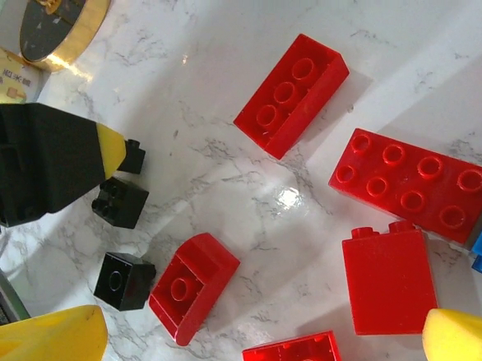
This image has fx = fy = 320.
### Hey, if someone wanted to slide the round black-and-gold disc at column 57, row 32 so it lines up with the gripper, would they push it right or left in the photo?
Right.

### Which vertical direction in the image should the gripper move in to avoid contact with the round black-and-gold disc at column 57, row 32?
Down.

